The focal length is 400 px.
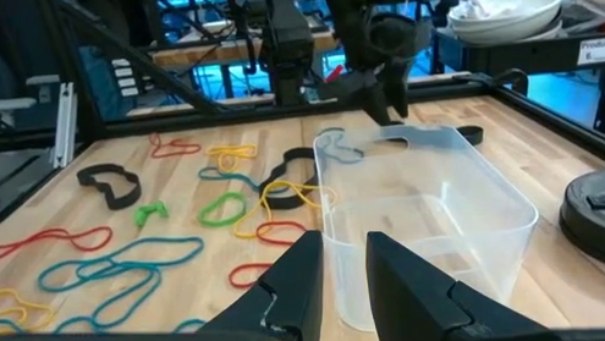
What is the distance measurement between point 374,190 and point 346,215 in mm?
62

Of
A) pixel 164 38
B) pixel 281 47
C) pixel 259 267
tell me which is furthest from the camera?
pixel 164 38

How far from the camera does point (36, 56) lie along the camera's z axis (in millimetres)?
2373

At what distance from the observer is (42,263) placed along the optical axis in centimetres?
39.5

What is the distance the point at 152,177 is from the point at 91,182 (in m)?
0.082

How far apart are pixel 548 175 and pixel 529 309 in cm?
22.5

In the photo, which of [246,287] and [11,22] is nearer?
[246,287]

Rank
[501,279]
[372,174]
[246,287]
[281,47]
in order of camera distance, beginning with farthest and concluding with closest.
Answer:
[281,47] → [372,174] → [246,287] → [501,279]

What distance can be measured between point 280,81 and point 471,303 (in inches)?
26.25

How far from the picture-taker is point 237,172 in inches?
21.07

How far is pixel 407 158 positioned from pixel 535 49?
92.1 cm

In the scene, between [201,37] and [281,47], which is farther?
[201,37]

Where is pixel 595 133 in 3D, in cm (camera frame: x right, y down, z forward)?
(36.8, -4.6, 48.7)

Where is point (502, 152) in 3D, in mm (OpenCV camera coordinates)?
(259, -24, 506)

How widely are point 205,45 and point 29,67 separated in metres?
1.360

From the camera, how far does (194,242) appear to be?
0.399 m

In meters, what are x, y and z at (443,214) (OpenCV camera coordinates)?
(0.141, 0.044, 0.393)

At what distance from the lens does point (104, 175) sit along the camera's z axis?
58.2 cm

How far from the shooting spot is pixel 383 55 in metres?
0.493

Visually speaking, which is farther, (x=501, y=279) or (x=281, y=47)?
(x=281, y=47)

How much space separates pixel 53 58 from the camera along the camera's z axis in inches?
26.46

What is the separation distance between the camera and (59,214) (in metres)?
0.487

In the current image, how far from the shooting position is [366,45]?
488 millimetres
